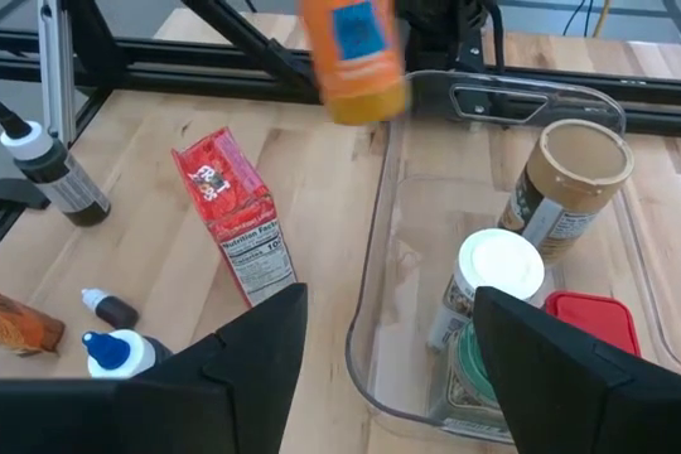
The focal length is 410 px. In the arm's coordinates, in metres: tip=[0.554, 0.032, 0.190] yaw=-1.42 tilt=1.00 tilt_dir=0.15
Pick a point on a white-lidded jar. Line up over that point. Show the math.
White-lidded jar: at (501, 267)
Going straight down, the gripper lands at: (377, 437)
Offset right in the picture ≈ 0.062 m
Offset up in the picture ≈ 0.061 m
Picture right, in the arm's axes = (cos(yaw), sin(yaw)) = (cos(-1.42), sin(-1.42)) = (0.150, -0.989)
Picture up, in the arm's axes = (-sin(yaw), cos(yaw)) = (0.989, 0.150)
Move = offset right · picture right + offset up · picture up = 0.062 · (0.150, -0.989) + 0.061 · (0.989, 0.150) = (0.070, -0.052) m
Goal = tip + move = (0.554, 0.032) + (0.070, -0.052) = (0.624, -0.020) m
Distance to move = √(0.070² + (-0.052)²) = 0.087 m
Lined up already (within 0.02 m)? 0.087 ≥ 0.02, so no
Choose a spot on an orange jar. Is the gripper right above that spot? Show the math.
Orange jar: at (355, 57)
Going straight down, the gripper lands at: (377, 437)
Offset right in the picture ≈ -0.014 m
Offset up in the picture ≈ 0.133 m
Picture right, in the arm's axes = (cos(yaw), sin(yaw)) = (cos(-1.42), sin(-1.42)) = (0.150, -0.989)
Picture up, in the arm's axes = (-sin(yaw), cos(yaw)) = (0.989, 0.150)
Move = offset right · picture right + offset up · picture up = -0.014 · (0.150, -0.989) + 0.133 · (0.989, 0.150) = (0.129, 0.034) m
Goal = tip + move = (0.554, 0.032) + (0.129, 0.034) = (0.683, 0.066) m
Distance to move = √(0.129² + 0.034²) = 0.133 m
Lined up (within 0.02 m)? 0.133 ≥ 0.02, so no
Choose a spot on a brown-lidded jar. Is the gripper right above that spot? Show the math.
Brown-lidded jar: at (576, 170)
Going straight down, the gripper lands at: (377, 437)
Offset right in the picture ≈ 0.127 m
Offset up in the picture ≈ 0.135 m
Picture right, in the arm's axes = (cos(yaw), sin(yaw)) = (cos(-1.42), sin(-1.42)) = (0.150, -0.989)
Picture up, in the arm's axes = (-sin(yaw), cos(yaw)) = (0.989, 0.150)
Move = offset right · picture right + offset up · picture up = 0.127 · (0.150, -0.989) + 0.135 · (0.989, 0.150) = (0.153, -0.105) m
Goal = tip + move = (0.554, 0.032) + (0.153, -0.105) = (0.707, -0.073) m
Distance to move = √(0.153² + (-0.105)²) = 0.186 m
Lined up (within 0.02 m)? 0.186 ≥ 0.02, so no
